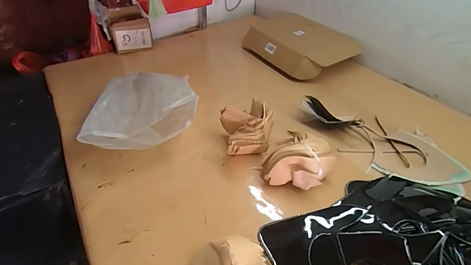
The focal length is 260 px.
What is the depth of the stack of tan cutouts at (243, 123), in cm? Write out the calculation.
Edges: (252, 98), (252, 154)
True span ≈ 14.1 cm
Apparent span = 154 - 98 = 56 px
Distance = focal length × true span / apparent span = 260 × 14.1 / 56 = 65.5 cm
